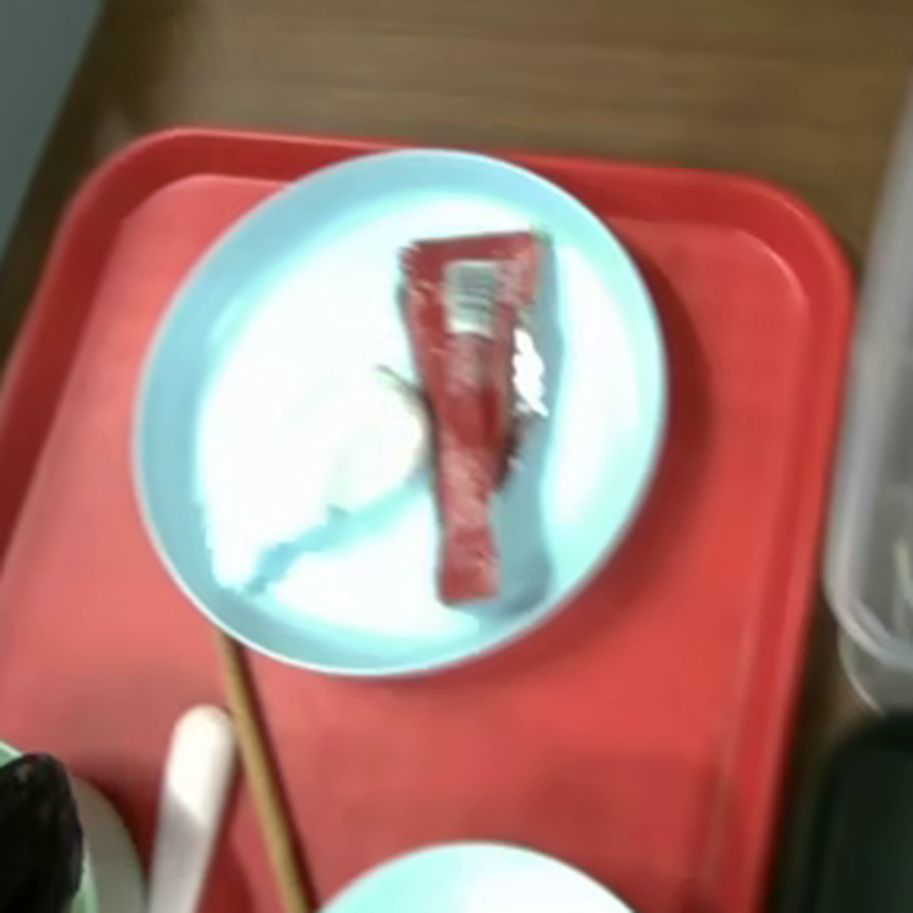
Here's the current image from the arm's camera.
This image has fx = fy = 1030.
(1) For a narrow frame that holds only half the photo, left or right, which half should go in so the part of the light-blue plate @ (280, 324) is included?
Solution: Left
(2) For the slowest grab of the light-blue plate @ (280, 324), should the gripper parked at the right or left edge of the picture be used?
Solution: Right
